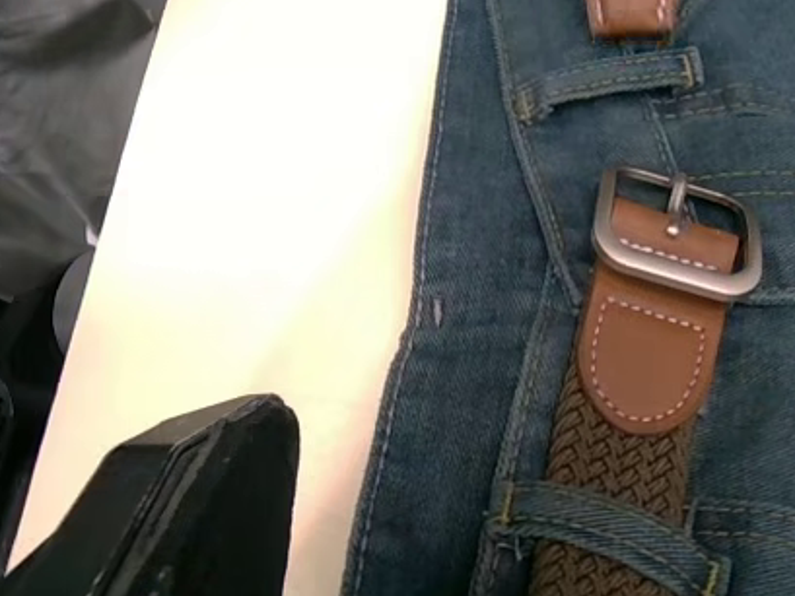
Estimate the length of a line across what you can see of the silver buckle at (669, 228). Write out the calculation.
Physical size ≈ 4.0 cm
Edge pixels: (597, 209), (760, 253)
Size in pixels = √((760 − 597)² + (253 − 209)²) = 169 px
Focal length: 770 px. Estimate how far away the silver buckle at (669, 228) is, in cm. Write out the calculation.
Distance from the camera = focal length × physical size ÷ size in pixels = 770 × 4.0 ÷ 169 = 18.2 cm
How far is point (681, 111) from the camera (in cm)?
21.1
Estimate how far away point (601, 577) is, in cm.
14.0
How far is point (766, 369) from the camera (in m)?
0.174
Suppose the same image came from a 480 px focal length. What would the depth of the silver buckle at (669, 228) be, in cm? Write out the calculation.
Distance from the camera = focal length × physical size ÷ size in pixels = 480 × 4.0 ÷ 169 = 11.4 cm
